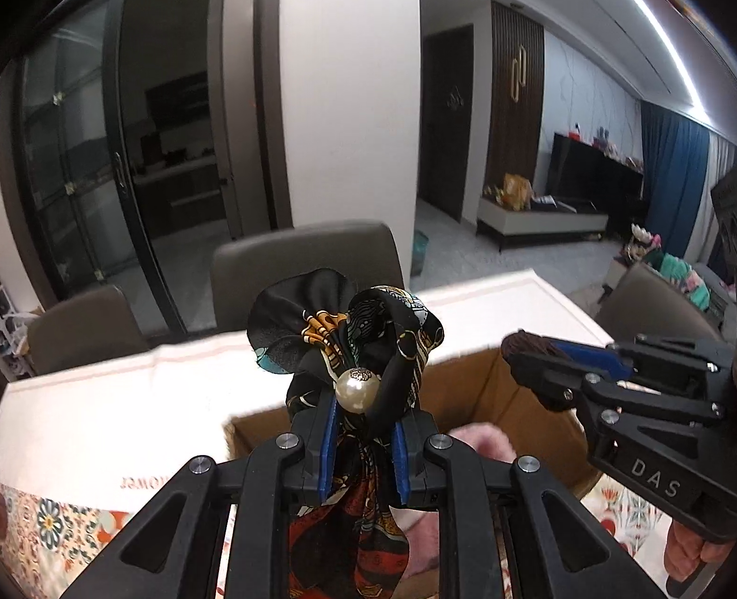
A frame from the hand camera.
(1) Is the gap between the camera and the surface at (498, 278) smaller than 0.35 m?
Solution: no
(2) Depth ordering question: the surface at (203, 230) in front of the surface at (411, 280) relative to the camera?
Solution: no
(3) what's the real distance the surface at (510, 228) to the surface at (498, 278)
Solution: 1.837 m
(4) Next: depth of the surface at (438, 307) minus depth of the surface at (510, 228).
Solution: -1.607 m
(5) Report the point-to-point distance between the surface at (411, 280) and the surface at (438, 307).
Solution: 1.421 m
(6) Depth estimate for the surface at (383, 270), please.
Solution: 0.573 m
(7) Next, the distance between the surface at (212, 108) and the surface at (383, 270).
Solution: 1.186 m
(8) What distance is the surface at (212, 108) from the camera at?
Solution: 0.981 m
